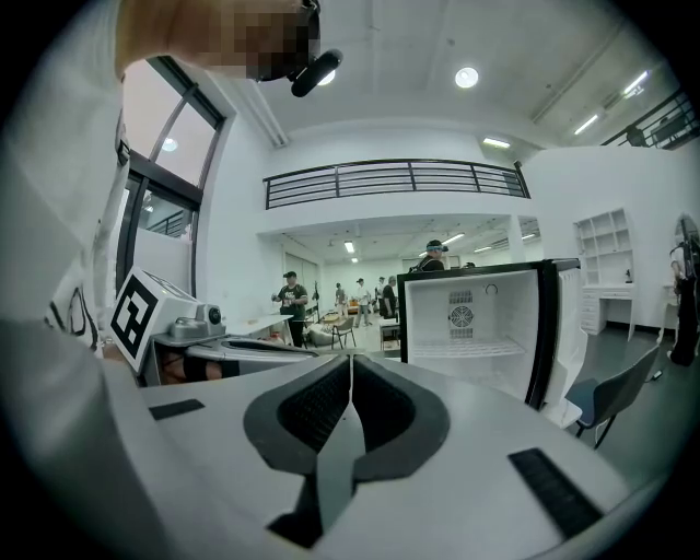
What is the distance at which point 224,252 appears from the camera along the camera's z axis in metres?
2.278

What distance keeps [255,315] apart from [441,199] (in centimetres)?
421.9

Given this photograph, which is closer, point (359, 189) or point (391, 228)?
point (359, 189)

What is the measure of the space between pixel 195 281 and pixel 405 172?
13.790ft

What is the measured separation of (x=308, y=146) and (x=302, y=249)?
2812 millimetres

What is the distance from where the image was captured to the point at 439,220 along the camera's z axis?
325.2 cm

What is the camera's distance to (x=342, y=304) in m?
4.894

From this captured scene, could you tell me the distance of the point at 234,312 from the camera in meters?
2.422

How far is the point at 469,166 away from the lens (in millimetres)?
2729

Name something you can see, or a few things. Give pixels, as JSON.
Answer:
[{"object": "chair", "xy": [619, 399]}]

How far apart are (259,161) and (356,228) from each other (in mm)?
2663

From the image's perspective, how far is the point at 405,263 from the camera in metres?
5.221

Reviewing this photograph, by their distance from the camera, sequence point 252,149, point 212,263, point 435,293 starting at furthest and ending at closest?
point 252,149 > point 212,263 > point 435,293

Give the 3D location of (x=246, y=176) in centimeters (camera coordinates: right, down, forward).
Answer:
(-199.9, -193.1, 262.4)

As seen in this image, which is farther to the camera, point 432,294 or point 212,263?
point 212,263

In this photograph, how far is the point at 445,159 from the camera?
2.808 meters

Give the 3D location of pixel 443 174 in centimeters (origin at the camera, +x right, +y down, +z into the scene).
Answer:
(193.5, -210.1, 283.9)

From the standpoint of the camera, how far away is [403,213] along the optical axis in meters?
2.838
